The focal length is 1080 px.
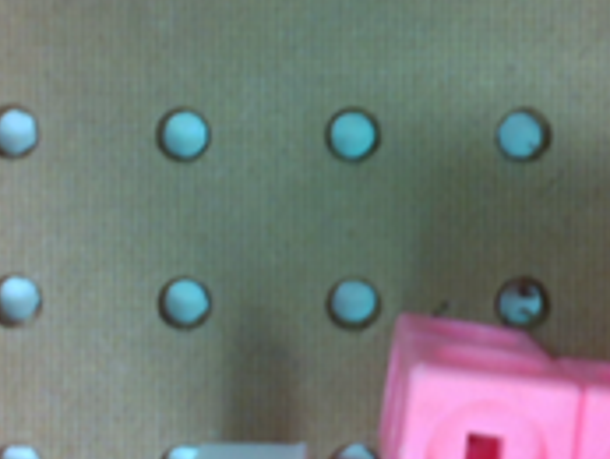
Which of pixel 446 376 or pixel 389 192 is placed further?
pixel 389 192

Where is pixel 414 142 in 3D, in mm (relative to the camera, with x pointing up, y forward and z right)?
(13, 160, 16)

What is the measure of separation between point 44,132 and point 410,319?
61mm

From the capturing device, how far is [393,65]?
15.9cm

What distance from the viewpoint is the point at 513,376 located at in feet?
0.407

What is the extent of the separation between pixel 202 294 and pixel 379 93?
40mm

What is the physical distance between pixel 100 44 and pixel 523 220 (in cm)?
6.8

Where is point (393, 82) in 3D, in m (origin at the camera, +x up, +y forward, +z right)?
(0.022, 0.159, 0.013)

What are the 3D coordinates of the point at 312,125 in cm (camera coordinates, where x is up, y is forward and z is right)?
(1.5, 16.0, 0.1)

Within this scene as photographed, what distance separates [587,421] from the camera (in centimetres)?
12.2

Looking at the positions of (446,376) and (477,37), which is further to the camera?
(477,37)

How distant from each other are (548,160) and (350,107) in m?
0.030

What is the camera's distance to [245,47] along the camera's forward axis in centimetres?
16.0

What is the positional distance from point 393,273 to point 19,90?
0.062m

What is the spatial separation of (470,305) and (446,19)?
0.043 metres

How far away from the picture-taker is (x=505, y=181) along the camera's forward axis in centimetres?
15.9

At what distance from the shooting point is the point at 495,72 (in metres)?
0.158

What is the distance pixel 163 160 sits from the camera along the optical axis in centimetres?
16.2

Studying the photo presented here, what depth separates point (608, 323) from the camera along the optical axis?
0.525 feet

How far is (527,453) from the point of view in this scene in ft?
0.404
